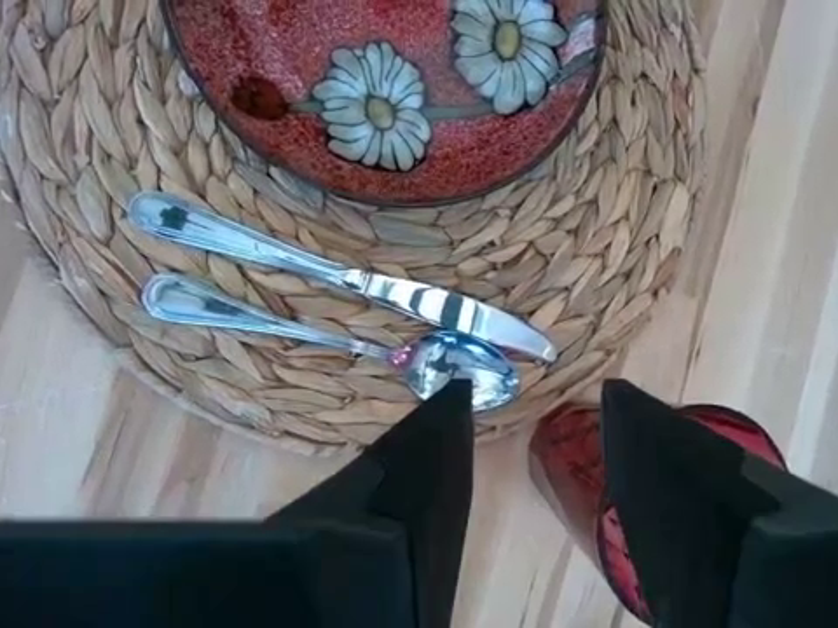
the silver knife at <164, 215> vs the spoon at <444, 356> nearest fingers - the spoon
